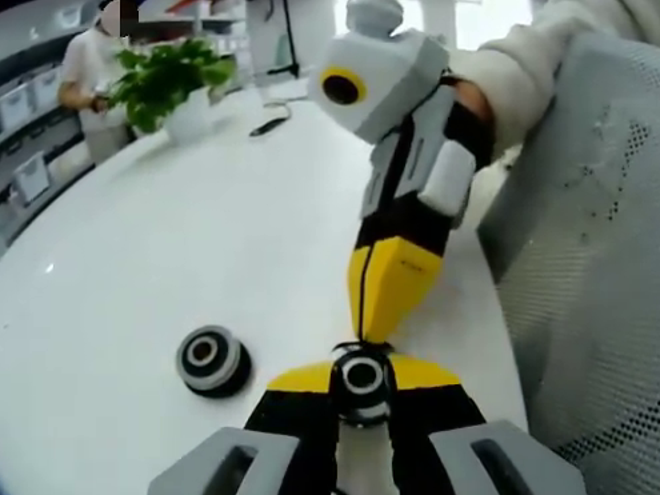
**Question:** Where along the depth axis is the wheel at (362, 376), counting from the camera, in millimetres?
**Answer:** Around 122 millimetres.

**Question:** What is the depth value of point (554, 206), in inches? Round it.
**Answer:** Around 6 inches.

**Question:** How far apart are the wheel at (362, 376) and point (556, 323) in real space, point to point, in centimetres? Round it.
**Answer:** Around 13 centimetres.

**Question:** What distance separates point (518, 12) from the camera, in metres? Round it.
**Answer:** Around 2.74 metres.

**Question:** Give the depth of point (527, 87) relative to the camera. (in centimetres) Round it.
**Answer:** Around 13 centimetres.

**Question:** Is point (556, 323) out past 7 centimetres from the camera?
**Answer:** Yep.

